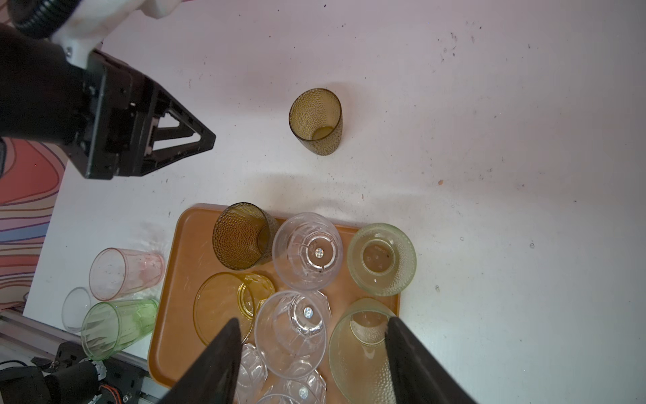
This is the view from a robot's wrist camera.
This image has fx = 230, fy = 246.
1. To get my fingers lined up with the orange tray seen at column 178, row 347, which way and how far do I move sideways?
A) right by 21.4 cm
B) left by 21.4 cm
B
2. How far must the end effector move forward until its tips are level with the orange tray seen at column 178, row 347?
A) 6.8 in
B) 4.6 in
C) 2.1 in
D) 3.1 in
A
